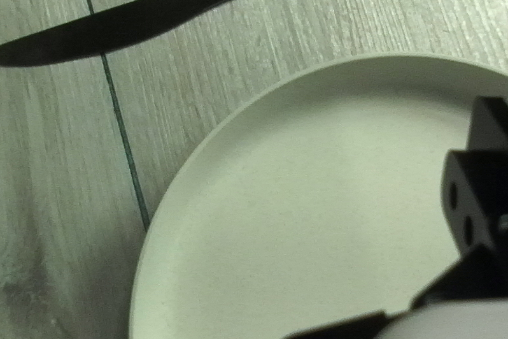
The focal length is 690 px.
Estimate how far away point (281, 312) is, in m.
0.32
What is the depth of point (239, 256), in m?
0.33
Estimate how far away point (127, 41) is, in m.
0.35
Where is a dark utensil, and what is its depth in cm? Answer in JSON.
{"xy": [125, 25], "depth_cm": 35.2}
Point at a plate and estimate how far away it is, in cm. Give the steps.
Location: (298, 240)
Opposite edges: (179, 172), (381, 309)
Size in the image = sqrt((381 - 179)**2 + (309 - 172)**2) = 244 px
Physical size ~ 11.5 cm
Depth = focal length * physical size / size in the image = 690 * 11.5 / 244 = 32.5 cm
